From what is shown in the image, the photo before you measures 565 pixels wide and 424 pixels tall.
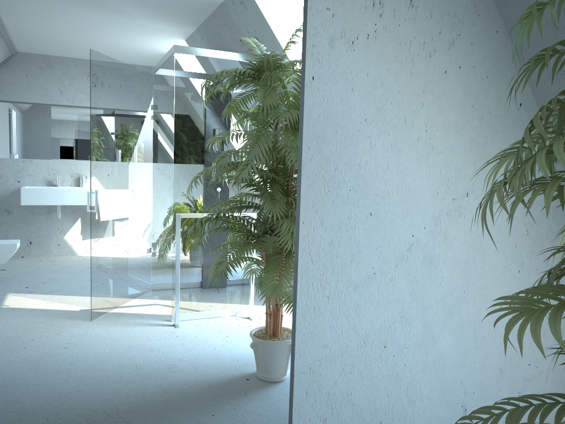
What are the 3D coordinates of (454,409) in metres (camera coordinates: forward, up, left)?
(2.06, -0.83, -0.72)

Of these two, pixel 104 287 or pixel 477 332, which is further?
pixel 477 332

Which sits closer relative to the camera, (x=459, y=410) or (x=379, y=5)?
(x=379, y=5)

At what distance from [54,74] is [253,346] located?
105 cm

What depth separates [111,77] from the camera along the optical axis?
55.6 inches

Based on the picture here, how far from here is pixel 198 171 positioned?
1542 millimetres

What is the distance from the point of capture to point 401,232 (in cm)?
186

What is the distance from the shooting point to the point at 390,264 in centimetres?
185

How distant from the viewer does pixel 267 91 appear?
5.27ft

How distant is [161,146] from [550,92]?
5.13ft

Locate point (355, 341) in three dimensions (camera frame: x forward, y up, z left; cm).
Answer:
(182, -48, -27)

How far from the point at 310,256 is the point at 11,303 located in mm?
928

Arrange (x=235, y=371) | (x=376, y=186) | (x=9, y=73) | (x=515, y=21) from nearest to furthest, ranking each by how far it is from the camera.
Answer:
(x=9, y=73) < (x=235, y=371) < (x=376, y=186) < (x=515, y=21)

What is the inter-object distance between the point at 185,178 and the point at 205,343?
54 cm

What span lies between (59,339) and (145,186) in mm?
510

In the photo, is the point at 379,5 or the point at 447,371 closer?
the point at 379,5

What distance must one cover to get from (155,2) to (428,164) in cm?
112

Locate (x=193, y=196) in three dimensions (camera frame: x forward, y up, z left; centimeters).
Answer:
(154, 5, 28)

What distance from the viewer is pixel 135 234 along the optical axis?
4.87 feet

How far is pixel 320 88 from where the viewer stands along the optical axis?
1.66m

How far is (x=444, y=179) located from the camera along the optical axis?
6.28 feet

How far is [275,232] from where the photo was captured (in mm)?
1666

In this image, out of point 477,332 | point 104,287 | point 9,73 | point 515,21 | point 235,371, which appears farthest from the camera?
point 477,332
